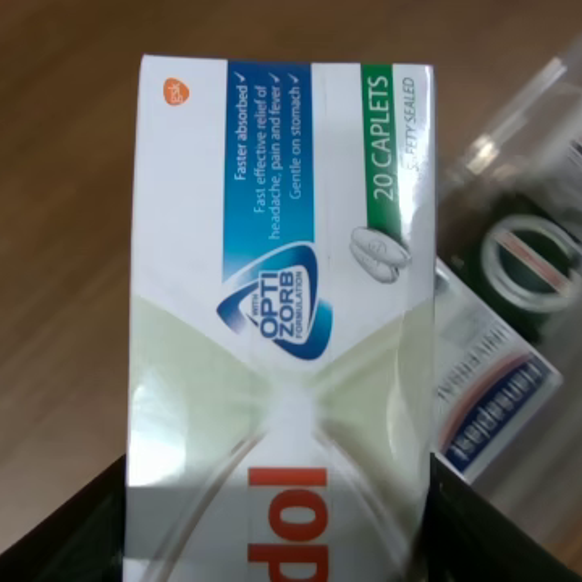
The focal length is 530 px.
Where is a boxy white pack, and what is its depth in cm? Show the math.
Position in the image: (280, 350)
Endpoints: (132, 318), (432, 325)
Size in the image = sqrt((432 - 132)^2 + (325 - 318)^2) = 300 px
Physical size: about 4.6 cm
Distance = focal length * physical size / size in the image = 530 * 4.6 / 300 = 8.1 cm
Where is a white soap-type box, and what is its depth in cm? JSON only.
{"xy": [497, 377], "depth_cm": 27.0}
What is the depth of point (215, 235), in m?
0.082
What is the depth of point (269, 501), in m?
0.075
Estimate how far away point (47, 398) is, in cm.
30.7
